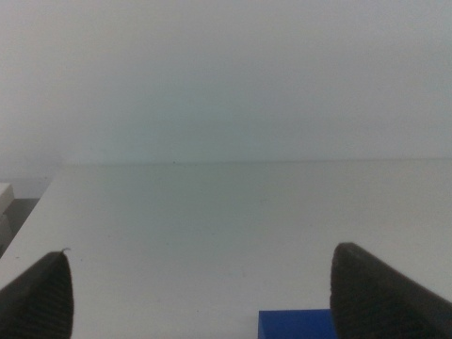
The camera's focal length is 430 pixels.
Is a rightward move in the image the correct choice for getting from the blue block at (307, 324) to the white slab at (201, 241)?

no

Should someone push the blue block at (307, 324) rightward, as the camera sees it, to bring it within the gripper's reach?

no

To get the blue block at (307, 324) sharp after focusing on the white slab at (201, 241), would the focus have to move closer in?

yes

